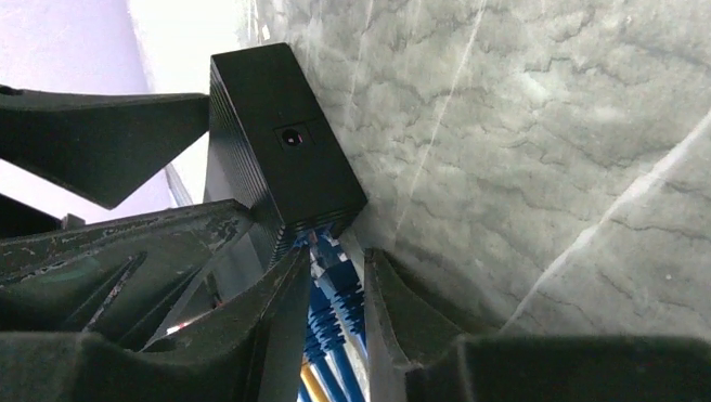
the surface at (x=249, y=223) camera range: 6.4 inches
sensor-to-surface at (x=186, y=25) distance: 12.2 inches
estimated depth of the surface at (x=170, y=134): 8.3 inches
